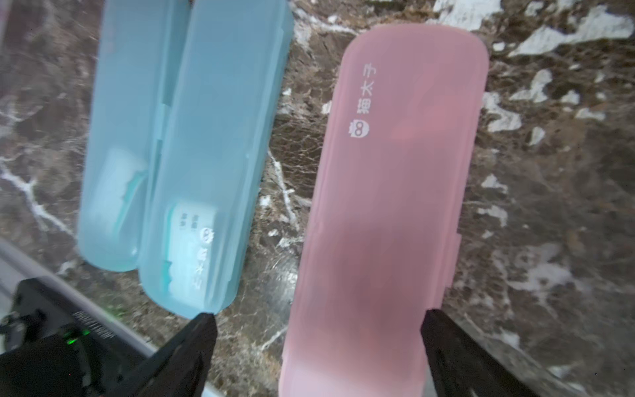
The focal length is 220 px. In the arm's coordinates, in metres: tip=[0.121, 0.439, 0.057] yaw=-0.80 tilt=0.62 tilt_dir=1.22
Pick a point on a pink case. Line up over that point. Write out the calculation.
Pink case: at (380, 252)
Going straight down, the gripper lands at: (330, 303)
Error right in the picture: about 0.026 m
Error up in the picture: about 0.027 m
Picture right, in the arm's axes = (cos(yaw), sin(yaw)) = (cos(-0.80), sin(-0.80)) = (0.697, -0.717)
Picture up, in the arm's axes = (-sin(yaw), cos(yaw)) = (0.717, 0.697)
Move = error right * picture right + error up * picture up = 0.026 * (0.697, -0.717) + 0.027 * (0.717, 0.697) = (0.037, 0.000) m
Goal = tip + move = (0.121, 0.439) + (0.037, 0.000) = (0.158, 0.439) m
Length of the move = sqrt(0.037^2 + 0.000^2) = 0.037 m
Lined up before the move (within 0.02 m)? 0.037 >= 0.02, so no
